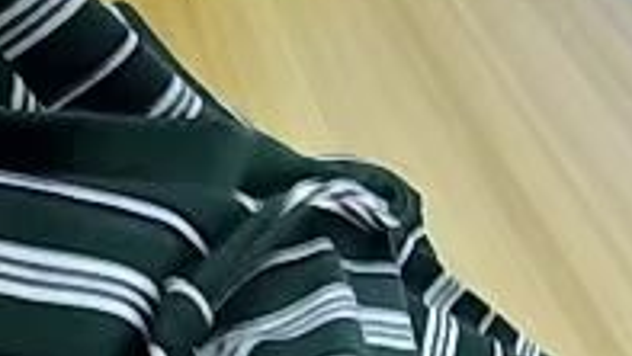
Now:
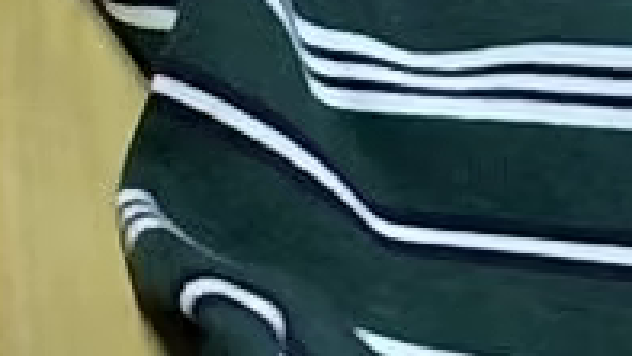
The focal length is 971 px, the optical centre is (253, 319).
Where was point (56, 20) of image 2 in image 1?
out of view
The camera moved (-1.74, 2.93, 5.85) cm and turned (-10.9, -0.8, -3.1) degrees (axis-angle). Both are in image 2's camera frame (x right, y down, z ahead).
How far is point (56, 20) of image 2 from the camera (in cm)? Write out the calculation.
Match in image 1: out of view, so can't triangulate
Depth ~ 12.2 cm
